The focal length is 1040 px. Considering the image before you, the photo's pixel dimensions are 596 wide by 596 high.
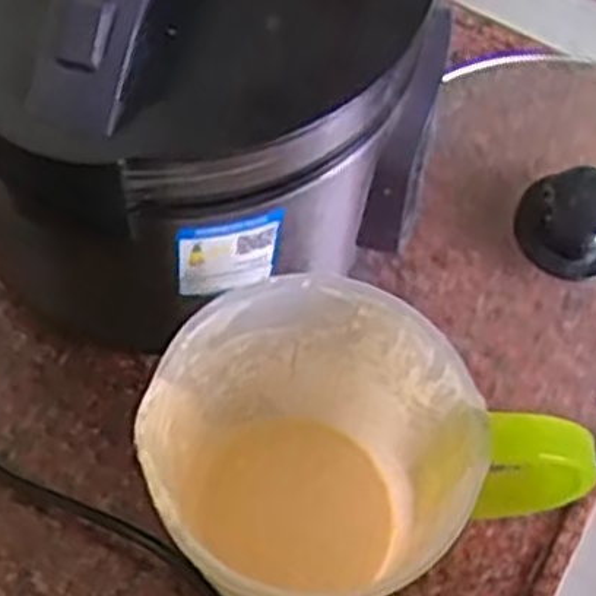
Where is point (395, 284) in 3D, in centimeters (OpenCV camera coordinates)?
(5.6, -0.8, 59.8)

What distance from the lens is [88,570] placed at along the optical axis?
52.1 centimetres

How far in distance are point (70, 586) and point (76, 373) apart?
112 mm

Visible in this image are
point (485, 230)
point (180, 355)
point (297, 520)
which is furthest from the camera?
point (485, 230)

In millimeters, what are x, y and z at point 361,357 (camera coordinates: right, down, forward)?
(28, 26, 463)

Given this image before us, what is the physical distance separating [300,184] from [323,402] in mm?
146

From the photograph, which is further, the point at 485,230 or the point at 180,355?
the point at 485,230

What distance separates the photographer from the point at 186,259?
0.440 metres

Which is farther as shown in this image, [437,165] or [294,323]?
[437,165]

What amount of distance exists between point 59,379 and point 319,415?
5.60 inches

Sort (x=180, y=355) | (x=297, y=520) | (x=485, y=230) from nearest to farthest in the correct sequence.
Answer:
(x=180, y=355)
(x=297, y=520)
(x=485, y=230)

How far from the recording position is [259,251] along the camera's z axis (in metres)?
0.450

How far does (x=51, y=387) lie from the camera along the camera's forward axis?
0.557 m

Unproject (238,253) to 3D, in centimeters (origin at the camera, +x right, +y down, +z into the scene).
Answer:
(-2.5, -1.9, 44.2)

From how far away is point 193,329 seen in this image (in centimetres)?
40.7

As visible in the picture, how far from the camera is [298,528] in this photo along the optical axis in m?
0.549

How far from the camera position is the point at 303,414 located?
53.7 cm

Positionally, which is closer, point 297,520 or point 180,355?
point 180,355

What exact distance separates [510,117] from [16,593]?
0.398m

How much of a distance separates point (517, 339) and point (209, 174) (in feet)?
0.863

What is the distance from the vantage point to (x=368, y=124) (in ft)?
1.375

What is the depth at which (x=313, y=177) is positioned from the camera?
1.368ft
